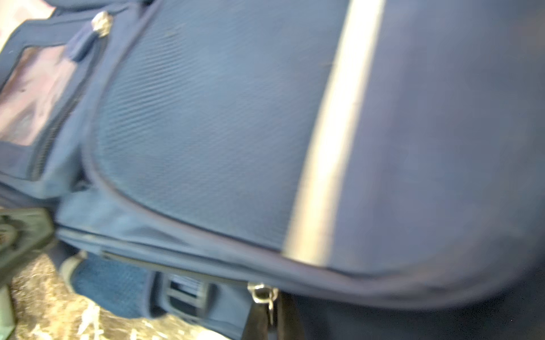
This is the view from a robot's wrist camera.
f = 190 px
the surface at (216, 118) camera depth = 0.072 m
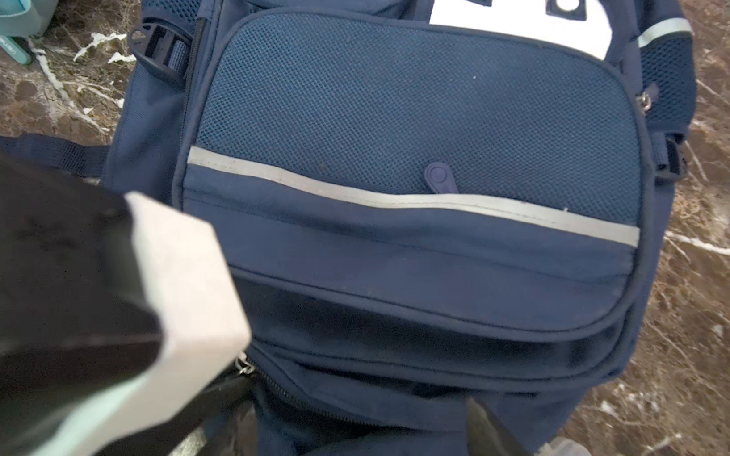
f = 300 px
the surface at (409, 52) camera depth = 0.174 m
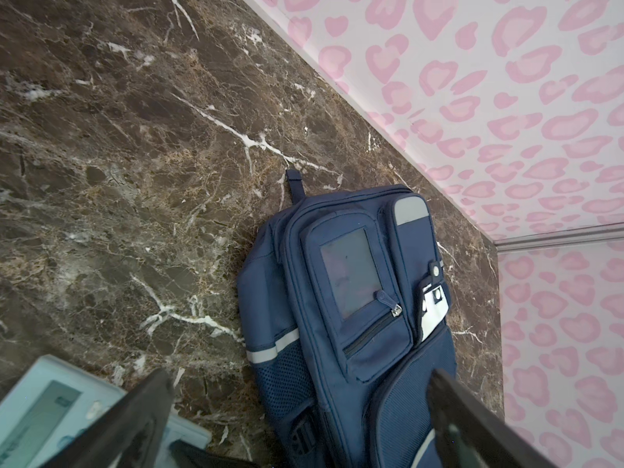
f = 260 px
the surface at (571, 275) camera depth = 0.771 m
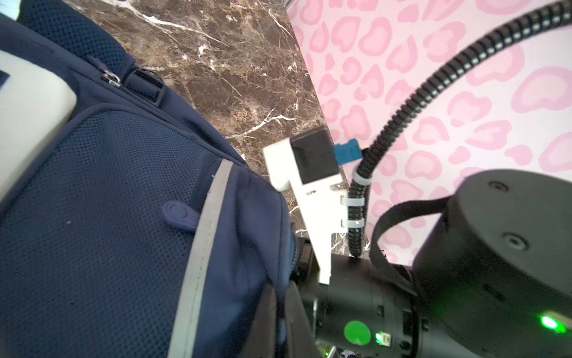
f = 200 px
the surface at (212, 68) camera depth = 0.329 m
